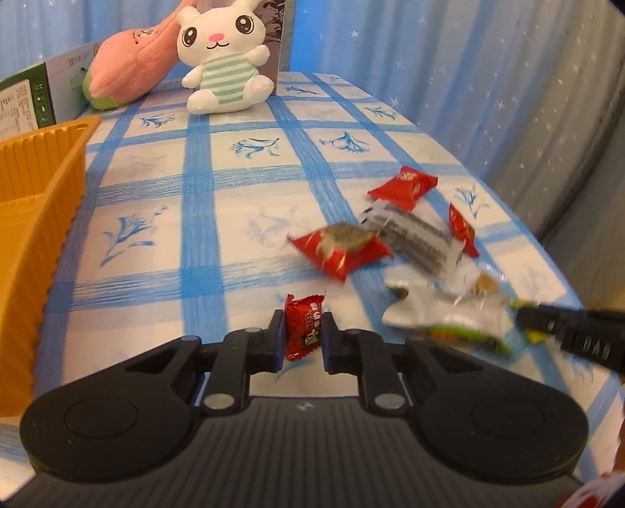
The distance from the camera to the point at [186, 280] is 184 millimetres.
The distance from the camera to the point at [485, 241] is 255 millimetres.
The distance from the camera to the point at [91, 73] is 308 millimetres.
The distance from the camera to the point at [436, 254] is 208 millimetres.
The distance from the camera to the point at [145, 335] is 153 millimetres.
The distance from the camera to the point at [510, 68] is 565 millimetres.
